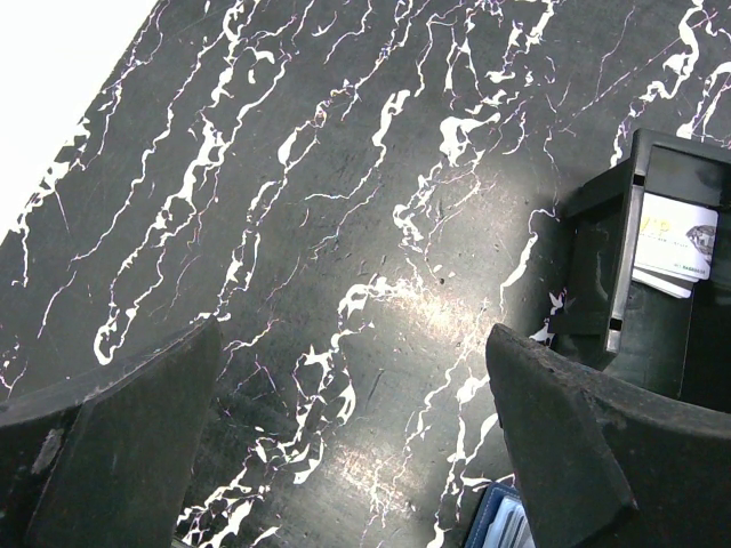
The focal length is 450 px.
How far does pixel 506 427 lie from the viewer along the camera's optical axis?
5.06 inches

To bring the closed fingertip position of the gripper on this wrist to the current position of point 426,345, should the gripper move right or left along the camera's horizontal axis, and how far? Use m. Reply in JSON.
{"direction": "right", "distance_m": 0.053}

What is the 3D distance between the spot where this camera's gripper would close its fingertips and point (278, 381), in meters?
0.190

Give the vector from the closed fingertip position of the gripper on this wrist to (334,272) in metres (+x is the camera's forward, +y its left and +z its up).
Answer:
(0.184, 0.015, 0.023)

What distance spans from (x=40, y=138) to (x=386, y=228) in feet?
0.890

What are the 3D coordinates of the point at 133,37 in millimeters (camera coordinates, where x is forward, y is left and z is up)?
(348, 176, 189)

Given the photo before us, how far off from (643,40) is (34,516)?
47.4 centimetres

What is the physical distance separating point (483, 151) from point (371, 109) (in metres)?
0.093

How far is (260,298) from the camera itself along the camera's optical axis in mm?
329

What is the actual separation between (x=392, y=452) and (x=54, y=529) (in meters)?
0.273

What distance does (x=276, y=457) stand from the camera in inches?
12.46

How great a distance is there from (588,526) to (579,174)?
32.4 centimetres

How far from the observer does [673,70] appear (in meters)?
0.364

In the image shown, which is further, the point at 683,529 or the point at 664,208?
the point at 664,208

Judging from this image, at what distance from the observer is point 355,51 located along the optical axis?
354 mm

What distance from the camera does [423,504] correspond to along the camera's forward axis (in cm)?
31.7

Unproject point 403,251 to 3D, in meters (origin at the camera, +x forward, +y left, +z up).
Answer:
(0.337, -0.035, 0.019)

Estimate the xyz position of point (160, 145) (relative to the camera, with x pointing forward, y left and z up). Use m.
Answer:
(0.339, 0.150, 0.100)

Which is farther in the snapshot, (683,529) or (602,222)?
(602,222)

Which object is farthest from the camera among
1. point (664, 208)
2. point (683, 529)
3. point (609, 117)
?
point (609, 117)

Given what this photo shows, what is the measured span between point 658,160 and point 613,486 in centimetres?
28.6

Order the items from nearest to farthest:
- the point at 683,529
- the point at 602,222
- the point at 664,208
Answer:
the point at 683,529, the point at 602,222, the point at 664,208

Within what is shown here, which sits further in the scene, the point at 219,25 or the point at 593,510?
the point at 219,25

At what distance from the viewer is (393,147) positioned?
346mm

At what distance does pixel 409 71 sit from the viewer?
35.4cm

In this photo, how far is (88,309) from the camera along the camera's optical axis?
1.059 ft

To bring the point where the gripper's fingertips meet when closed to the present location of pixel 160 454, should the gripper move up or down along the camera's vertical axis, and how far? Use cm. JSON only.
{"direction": "down", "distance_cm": 2.3}
